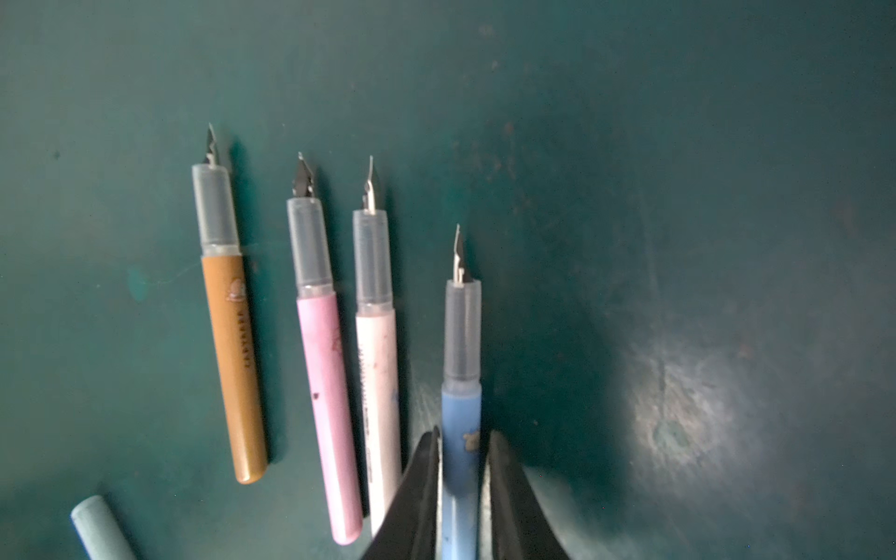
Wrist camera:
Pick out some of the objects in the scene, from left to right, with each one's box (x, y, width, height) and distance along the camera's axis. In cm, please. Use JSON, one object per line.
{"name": "orange fountain pen", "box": [192, 125, 75, 359], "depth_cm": 11.3}
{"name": "pink fountain pen", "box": [287, 153, 76, 392], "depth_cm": 10.4}

